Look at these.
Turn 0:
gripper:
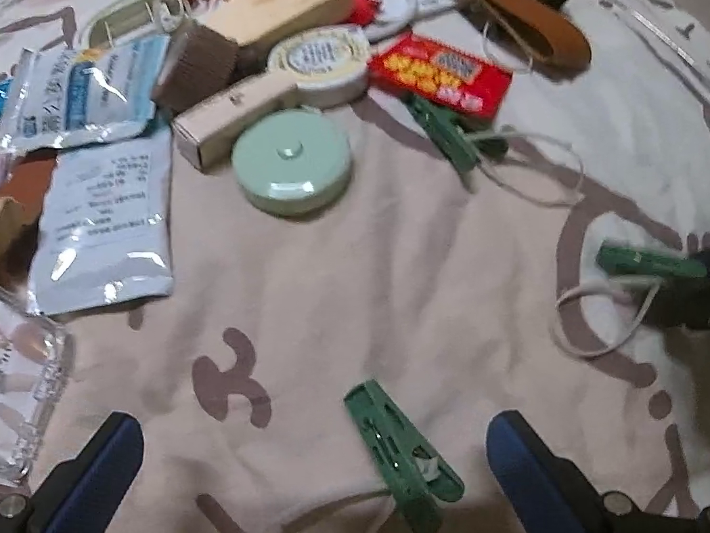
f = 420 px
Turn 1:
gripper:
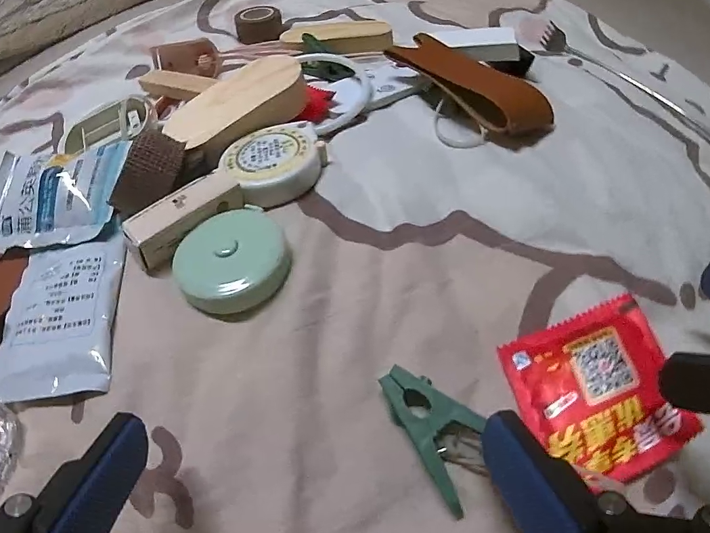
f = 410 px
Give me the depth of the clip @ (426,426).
12.2 centimeters
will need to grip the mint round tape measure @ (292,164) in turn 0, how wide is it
4.6 centimeters
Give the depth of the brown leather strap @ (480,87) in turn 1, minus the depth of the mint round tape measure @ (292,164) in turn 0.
3.6 centimeters
